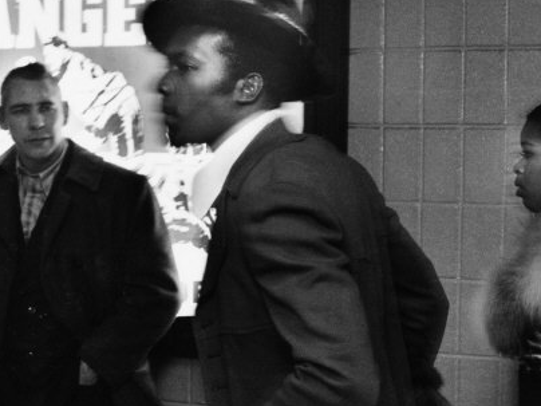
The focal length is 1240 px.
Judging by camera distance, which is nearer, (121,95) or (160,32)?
(160,32)

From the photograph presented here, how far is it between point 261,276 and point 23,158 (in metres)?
1.93

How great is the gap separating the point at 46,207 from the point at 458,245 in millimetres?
1485

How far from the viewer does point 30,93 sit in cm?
461

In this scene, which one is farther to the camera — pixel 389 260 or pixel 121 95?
pixel 121 95

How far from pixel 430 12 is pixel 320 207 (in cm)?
148

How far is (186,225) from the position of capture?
14.6 feet

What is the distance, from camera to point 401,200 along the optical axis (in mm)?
4251

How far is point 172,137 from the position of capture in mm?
3479

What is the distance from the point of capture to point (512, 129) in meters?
4.11

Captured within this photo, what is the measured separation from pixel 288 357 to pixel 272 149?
1.68 ft

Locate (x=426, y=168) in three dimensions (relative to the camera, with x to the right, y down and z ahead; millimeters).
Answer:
(529, -118, 4222)

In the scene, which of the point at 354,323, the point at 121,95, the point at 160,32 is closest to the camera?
the point at 354,323

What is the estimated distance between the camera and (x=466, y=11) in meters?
4.16

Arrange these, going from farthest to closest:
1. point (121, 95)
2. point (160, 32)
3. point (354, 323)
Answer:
point (121, 95) > point (160, 32) > point (354, 323)

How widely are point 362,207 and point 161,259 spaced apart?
1515 mm

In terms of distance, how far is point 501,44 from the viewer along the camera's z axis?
4.11 meters

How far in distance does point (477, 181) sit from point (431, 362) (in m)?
0.63

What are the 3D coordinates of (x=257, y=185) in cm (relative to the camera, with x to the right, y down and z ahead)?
(-3, -4, 299)

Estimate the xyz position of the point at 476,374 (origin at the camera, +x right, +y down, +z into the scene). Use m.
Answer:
(0.69, 0.58, 4.19)

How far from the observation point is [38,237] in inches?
177

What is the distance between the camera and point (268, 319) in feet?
9.82
